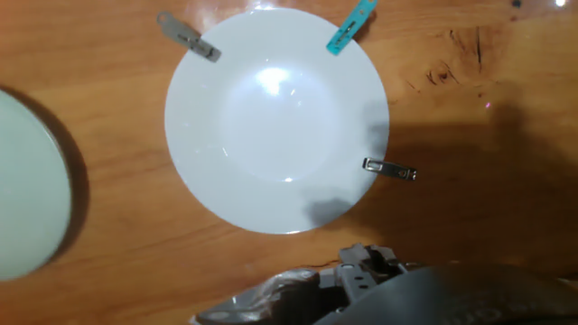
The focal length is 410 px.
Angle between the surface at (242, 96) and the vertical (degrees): 84
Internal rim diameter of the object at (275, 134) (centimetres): 19
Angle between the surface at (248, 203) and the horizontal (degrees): 31
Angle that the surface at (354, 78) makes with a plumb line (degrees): 58
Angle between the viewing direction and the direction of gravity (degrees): 12
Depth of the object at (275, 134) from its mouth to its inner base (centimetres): 3
